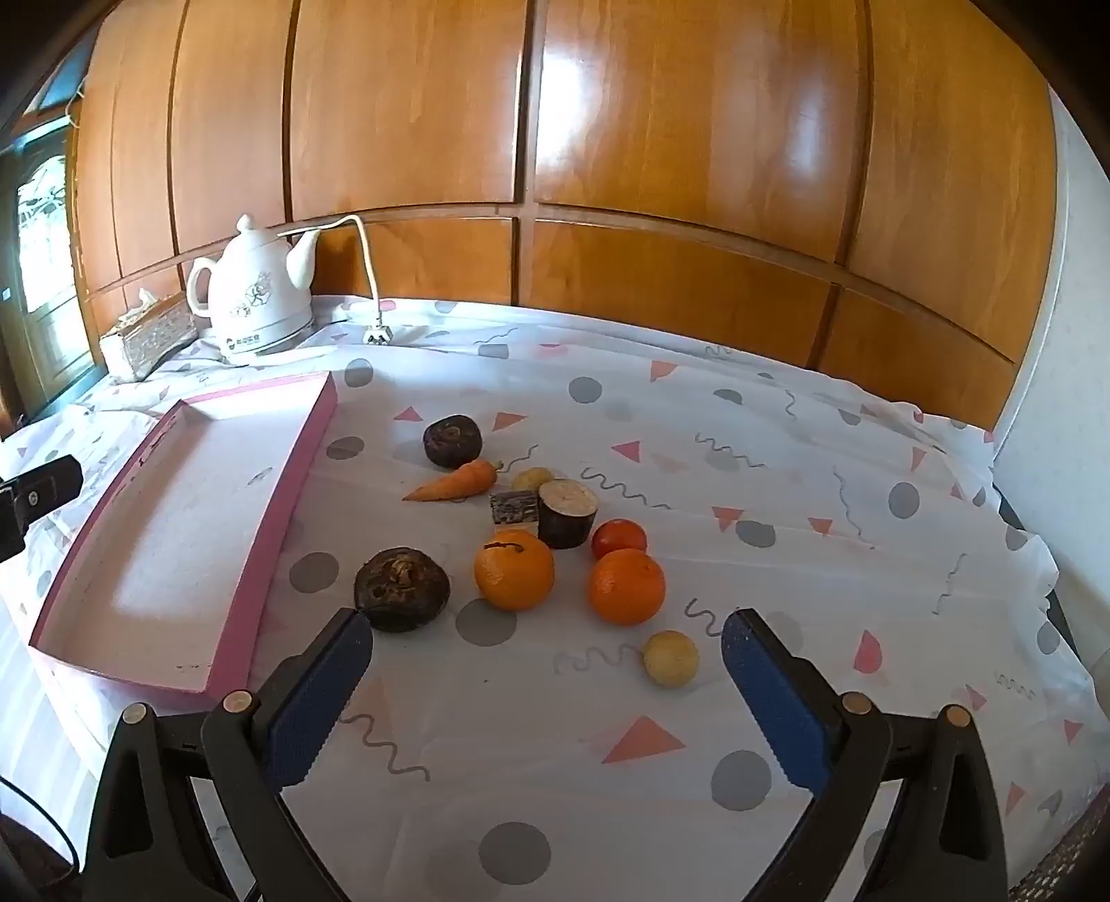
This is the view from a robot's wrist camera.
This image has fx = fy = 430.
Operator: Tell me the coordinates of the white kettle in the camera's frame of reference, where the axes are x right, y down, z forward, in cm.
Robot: [-35.4, -22.6, 40.9]
